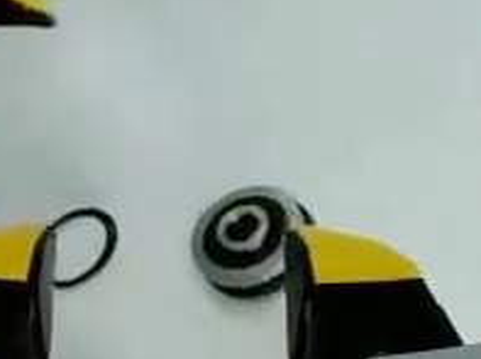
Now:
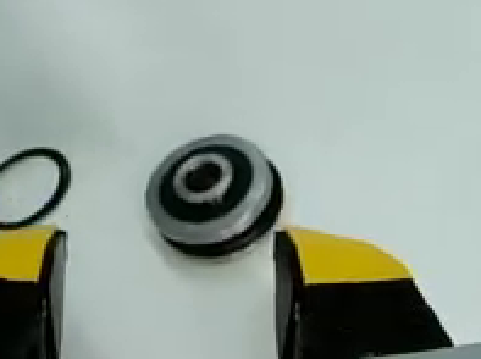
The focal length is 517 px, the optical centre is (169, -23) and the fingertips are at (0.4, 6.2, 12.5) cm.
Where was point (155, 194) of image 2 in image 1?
[199, 243]
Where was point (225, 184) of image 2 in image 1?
[263, 232]
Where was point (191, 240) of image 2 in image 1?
[236, 284]
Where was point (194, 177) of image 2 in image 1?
[234, 228]
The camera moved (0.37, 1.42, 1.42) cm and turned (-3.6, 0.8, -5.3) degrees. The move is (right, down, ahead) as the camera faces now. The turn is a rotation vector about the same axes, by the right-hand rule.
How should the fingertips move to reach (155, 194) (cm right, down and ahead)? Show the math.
Match in image 1: (199, 243)
Lens distortion: too large to triangulate
Estimated depth ≈ 15.7 cm
Right of the camera ≈ -0.5 cm
Down from the camera ≈ 7.0 cm
Offset = (right, down, depth) - fingertips = (-0.5, 7.0, 15.7) - (0.4, 6.2, 12.5) = (-0.9, 0.8, 3.2) cm
Is that point where the fingertips would close? no
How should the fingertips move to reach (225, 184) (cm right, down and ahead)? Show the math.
Match in image 1: (263, 232)
Lens distortion: too large to triangulate
Estimated depth ≈ 14.7 cm
Right of the camera ≈ 1.7 cm
Down from the camera ≈ 6.3 cm
Offset = (right, down, depth) - fingertips = (1.7, 6.3, 14.7) - (0.4, 6.2, 12.5) = (1.3, 0.1, 2.2) cm
Is that point where the fingertips would close? no
